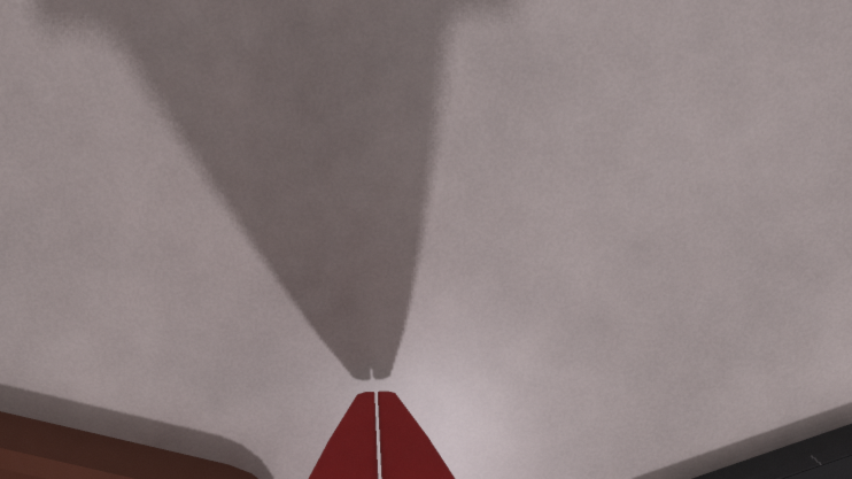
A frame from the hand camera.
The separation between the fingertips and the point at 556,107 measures 0.078 m.
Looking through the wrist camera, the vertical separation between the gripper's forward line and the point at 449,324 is 0.016 m up.
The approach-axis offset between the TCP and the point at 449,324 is 0.007 m.
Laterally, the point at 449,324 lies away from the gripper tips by 0.017 m to the right.
